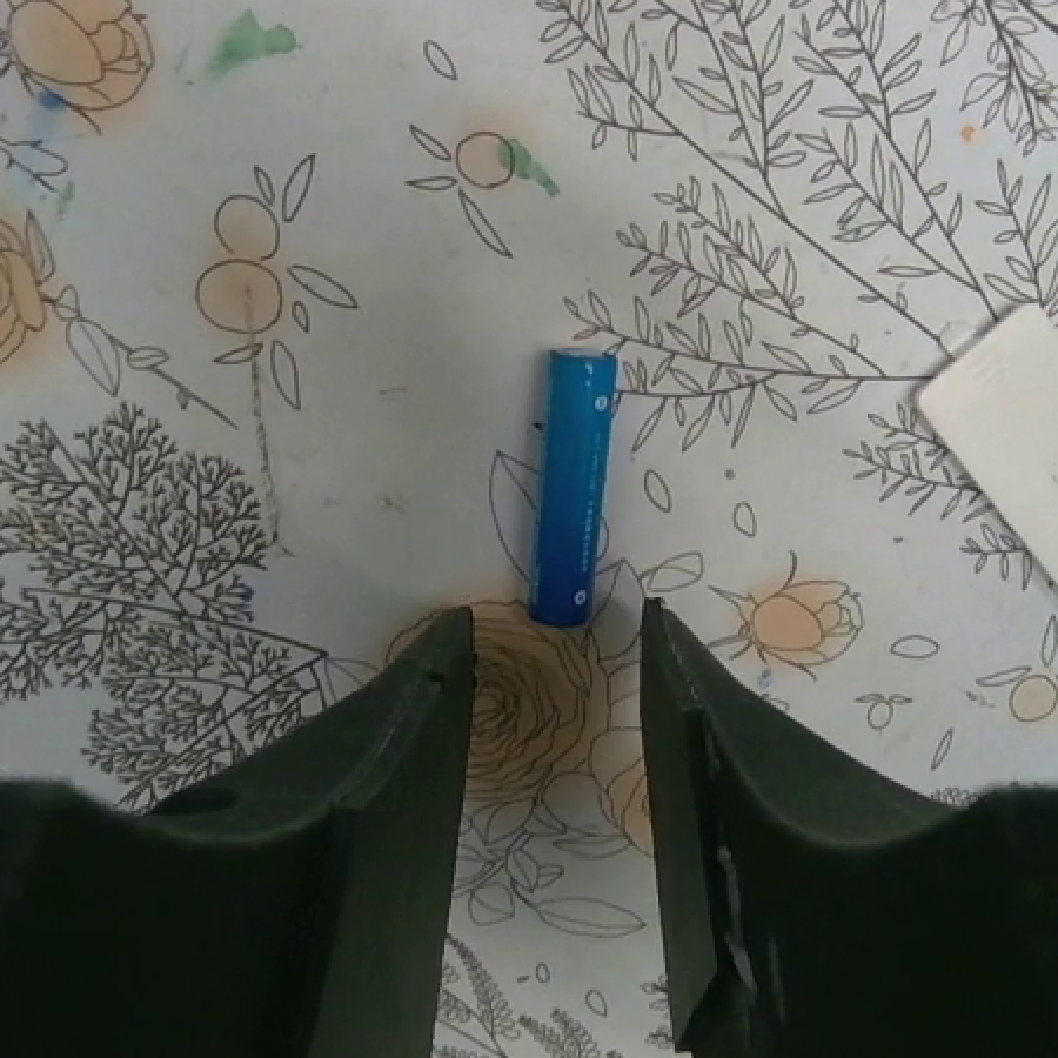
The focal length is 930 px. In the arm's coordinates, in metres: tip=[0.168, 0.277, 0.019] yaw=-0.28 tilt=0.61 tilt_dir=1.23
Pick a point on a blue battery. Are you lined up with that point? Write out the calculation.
Blue battery: at (574, 483)
Where the gripper would land, going straight down: (556, 627)
Offset right in the image: about 0.002 m
Offset up in the image: about 0.025 m
Image right, in the arm's axes = (cos(yaw), sin(yaw)) = (cos(-0.28), sin(-0.28)) = (0.961, -0.276)
Image up, in the arm's axes = (-sin(yaw), cos(yaw)) = (0.276, 0.961)
Move = offset right * image right + offset up * image up = 0.002 * (0.961, -0.276) + 0.025 * (0.276, 0.961) = (0.009, 0.023) m
Goal = tip + move = (0.168, 0.277) + (0.009, 0.023) = (0.177, 0.300) m
Distance to move = sqrt(0.009^2 + 0.023^2) = 0.025 m
Lined up (within 0.02 m)? 0.025 >= 0.02, so no
